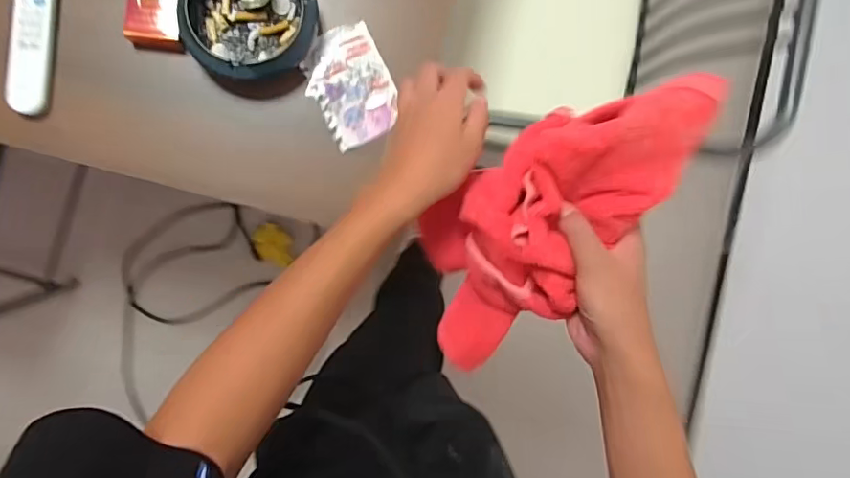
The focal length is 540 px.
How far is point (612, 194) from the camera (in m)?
0.394
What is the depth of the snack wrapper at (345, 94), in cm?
58.2
